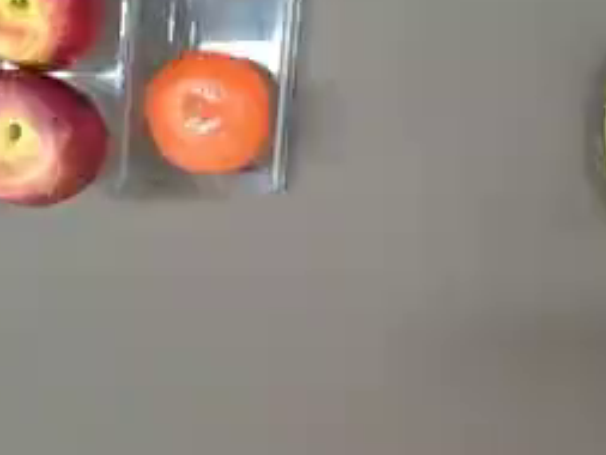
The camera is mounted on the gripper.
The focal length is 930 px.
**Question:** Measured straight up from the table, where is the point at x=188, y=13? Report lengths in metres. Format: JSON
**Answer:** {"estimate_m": 0.017}

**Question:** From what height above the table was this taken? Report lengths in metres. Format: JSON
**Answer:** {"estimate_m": 0.622}

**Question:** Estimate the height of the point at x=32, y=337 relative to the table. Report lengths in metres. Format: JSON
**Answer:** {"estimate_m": 0.000}

